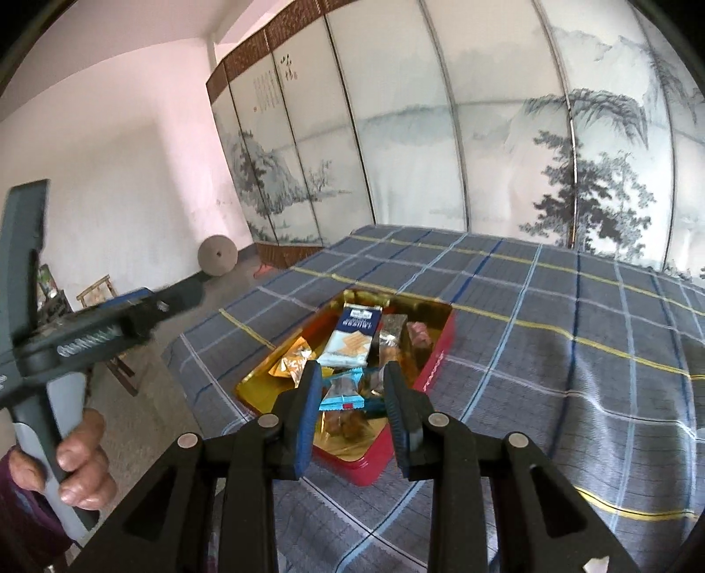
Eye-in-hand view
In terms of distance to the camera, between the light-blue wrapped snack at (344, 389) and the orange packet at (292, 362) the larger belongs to the orange packet.
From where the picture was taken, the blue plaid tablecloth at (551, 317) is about 33 centimeters away.
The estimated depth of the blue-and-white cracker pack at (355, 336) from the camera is 35 centimeters.
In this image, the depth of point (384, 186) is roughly 127 centimeters.
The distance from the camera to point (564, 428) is 19 centimeters.
